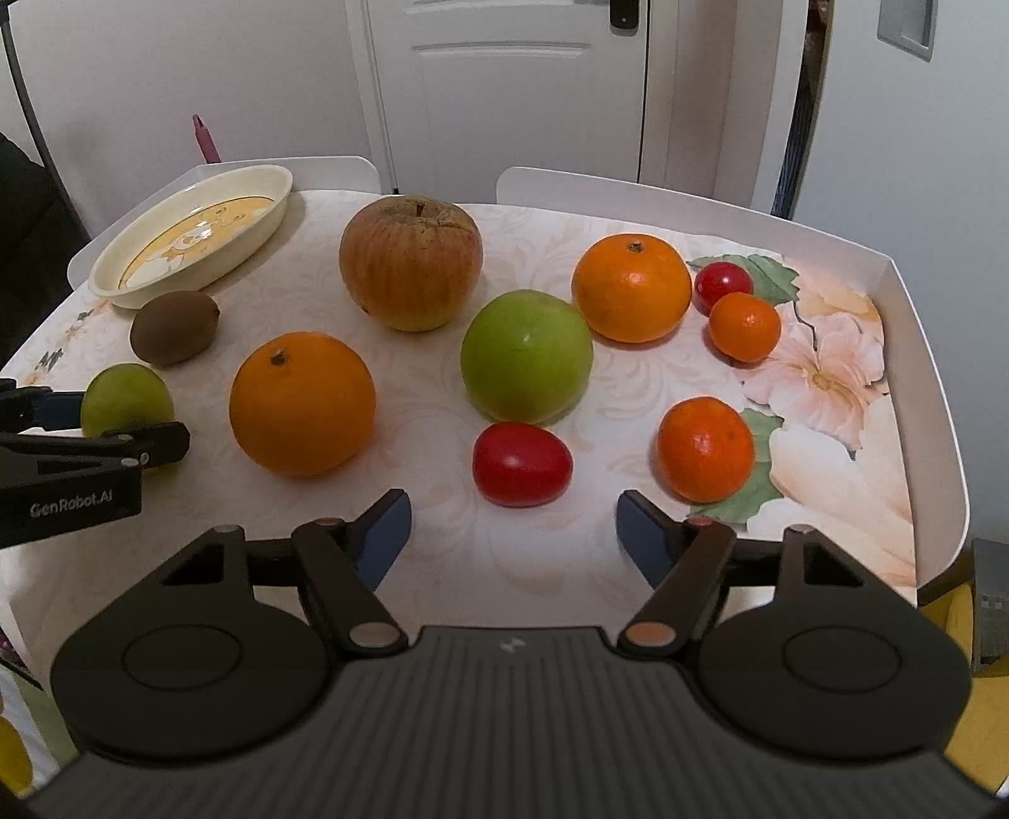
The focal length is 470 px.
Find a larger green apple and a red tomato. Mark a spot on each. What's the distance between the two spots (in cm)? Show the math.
Larger green apple: pixel (527, 356), depth ≈ 17.4 cm
Red tomato: pixel (522, 465), depth ≈ 16.1 cm
Gap across the image ≈ 3.8 cm
Depth gap = 17.4 - 16.1 = 1.3 cm
Distance = sqrt(gap across the image^2 + depth gap^2) = sqrt(3.8^2 + 1.3^2) = 4.0 cm
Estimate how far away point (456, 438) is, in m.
0.196
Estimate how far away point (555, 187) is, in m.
0.298
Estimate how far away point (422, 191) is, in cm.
140.1
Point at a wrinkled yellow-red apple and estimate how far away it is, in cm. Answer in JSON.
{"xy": [412, 262], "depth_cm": 19.9}
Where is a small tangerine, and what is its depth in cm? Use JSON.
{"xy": [705, 449], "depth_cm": 15.4}
